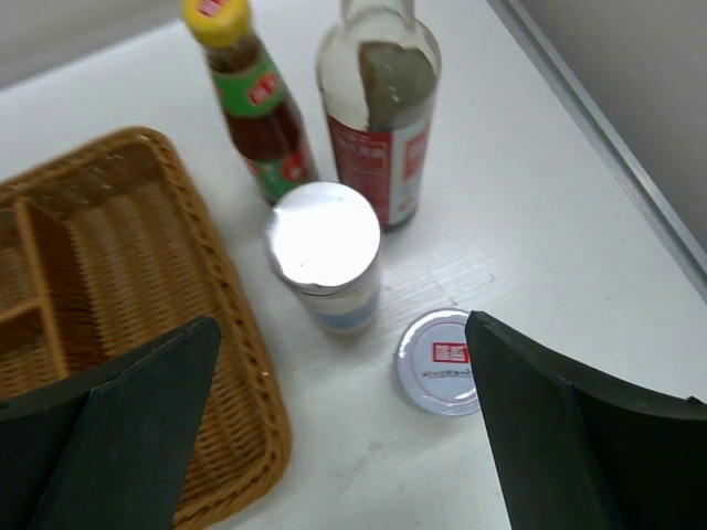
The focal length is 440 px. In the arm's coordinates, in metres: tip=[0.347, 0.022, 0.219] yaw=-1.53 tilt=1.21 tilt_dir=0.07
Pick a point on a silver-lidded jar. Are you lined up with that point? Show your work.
Silver-lidded jar: at (323, 231)
Spot straight below the gripper: (371, 378)
Offset right in the image: about -0.013 m
Offset up in the image: about 0.056 m
Image right, in the arm's axes = (cos(yaw), sin(yaw)) = (cos(-1.53), sin(-1.53)) = (0.041, -0.999)
Image up, in the arm's axes = (-sin(yaw), cos(yaw)) = (0.999, 0.041)
Move = offset right * image right + offset up * image up = -0.013 * (0.041, -0.999) + 0.056 * (0.999, 0.041) = (0.055, 0.015) m
Goal = tip + move = (0.347, 0.022) + (0.055, 0.015) = (0.402, 0.037) m
Distance to move = sqrt(0.055^2 + 0.015^2) = 0.057 m
Lined up (within 0.02 m)? 0.057 >= 0.02, so no
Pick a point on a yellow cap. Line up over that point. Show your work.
Yellow cap: at (217, 22)
Spot straight below the gripper: (371, 378)
Offset right in the image: about -0.058 m
Offset up in the image: about 0.148 m
Image right, in the arm's axes = (cos(yaw), sin(yaw)) = (cos(-1.53), sin(-1.53)) = (0.041, -0.999)
Image up, in the arm's axes = (-sin(yaw), cos(yaw)) = (0.999, 0.041)
Move = offset right * image right + offset up * image up = -0.058 * (0.041, -0.999) + 0.148 * (0.999, 0.041) = (0.145, 0.064) m
Goal = tip + move = (0.347, 0.022) + (0.145, 0.064) = (0.492, 0.086) m
Distance to move = sqrt(0.145^2 + 0.064^2) = 0.158 m
Already lined up (within 0.02 m)? 0.158 >= 0.02, so no
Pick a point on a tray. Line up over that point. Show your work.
Tray: at (114, 258)
Spot straight below the gripper: (371, 378)
Offset right in the image: about -0.214 m
Offset up in the image: about 0.102 m
Image right, in the arm's axes = (cos(yaw), sin(yaw)) = (cos(-1.53), sin(-1.53)) = (0.041, -0.999)
Image up, in the arm's axes = (-sin(yaw), cos(yaw)) = (0.999, 0.041)
Move = offset right * image right + offset up * image up = -0.214 * (0.041, -0.999) + 0.102 * (0.999, 0.041) = (0.093, 0.218) m
Goal = tip + move = (0.347, 0.022) + (0.093, 0.218) = (0.440, 0.240) m
Distance to move = sqrt(0.093^2 + 0.218^2) = 0.237 m
Already lined up (within 0.02 m)? 0.237 >= 0.02, so no
